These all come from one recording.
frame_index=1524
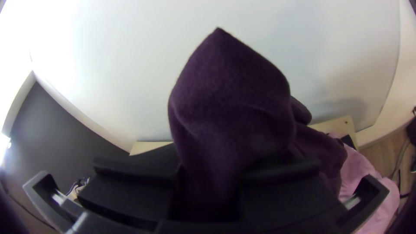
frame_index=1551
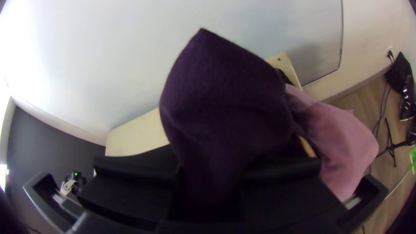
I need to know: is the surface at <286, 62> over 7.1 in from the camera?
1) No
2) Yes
2
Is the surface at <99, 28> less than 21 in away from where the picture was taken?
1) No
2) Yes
2
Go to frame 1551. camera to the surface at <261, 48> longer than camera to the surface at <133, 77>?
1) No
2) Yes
1
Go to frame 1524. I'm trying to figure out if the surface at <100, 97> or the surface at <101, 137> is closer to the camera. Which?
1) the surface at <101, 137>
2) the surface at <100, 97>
2
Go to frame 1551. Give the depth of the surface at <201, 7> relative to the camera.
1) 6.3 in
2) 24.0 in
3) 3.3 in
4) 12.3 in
4
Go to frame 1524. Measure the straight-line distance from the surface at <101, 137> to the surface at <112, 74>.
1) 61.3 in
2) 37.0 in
1
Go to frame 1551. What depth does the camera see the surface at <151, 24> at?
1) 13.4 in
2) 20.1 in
1
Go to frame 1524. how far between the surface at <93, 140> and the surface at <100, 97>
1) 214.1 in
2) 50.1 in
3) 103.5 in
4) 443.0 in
2
